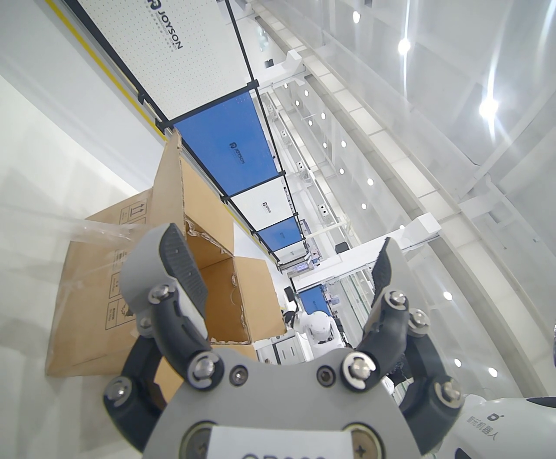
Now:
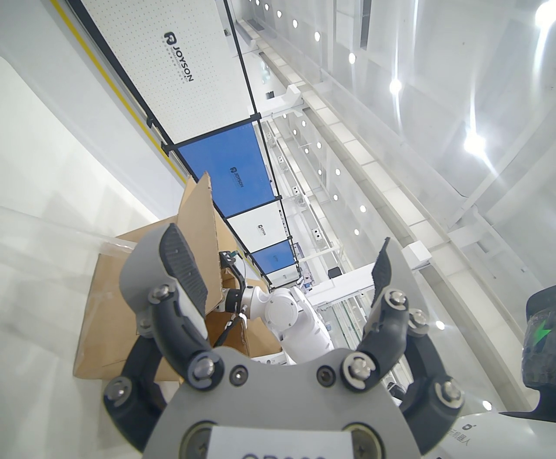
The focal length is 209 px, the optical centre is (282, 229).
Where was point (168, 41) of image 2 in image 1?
[152, 6]
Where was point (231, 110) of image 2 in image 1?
[227, 79]
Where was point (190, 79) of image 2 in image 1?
[179, 46]
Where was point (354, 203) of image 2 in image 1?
[361, 176]
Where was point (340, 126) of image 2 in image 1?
[345, 93]
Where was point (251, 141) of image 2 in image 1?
[250, 114]
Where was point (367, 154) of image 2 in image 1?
[375, 123]
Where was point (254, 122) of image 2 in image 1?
[252, 93]
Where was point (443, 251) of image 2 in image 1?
[453, 223]
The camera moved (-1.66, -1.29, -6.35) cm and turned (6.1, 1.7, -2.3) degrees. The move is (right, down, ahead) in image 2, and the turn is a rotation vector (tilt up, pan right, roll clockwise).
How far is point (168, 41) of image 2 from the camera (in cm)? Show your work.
In image 1: (152, 6)
Lens distortion: too large to triangulate
Depth ≈ 165.5 cm
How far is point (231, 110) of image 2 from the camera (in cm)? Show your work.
In image 1: (227, 79)
Lens distortion: small
Corrected for the turn = (227, 79) rotated by (-6.1, -1.7, 2.3) degrees = (230, 107)
Parallax in y = 107 − 110 = -3 px, too small to triangulate
Depth ≈ 225.3 cm
